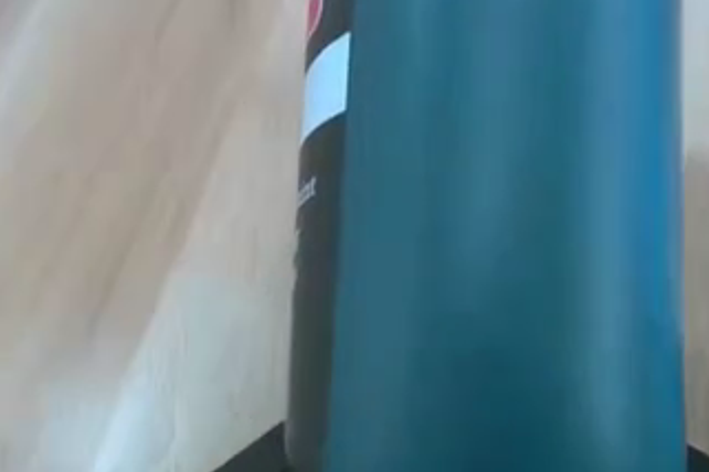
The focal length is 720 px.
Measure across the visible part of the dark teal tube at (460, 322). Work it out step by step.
True size ~ 3.7 cm
Opposite edges: (336, 322), (681, 322)
Size in the image = 681 - 336 = 345 px
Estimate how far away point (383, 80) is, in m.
0.077
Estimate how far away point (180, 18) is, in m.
0.139
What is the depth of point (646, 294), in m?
0.073
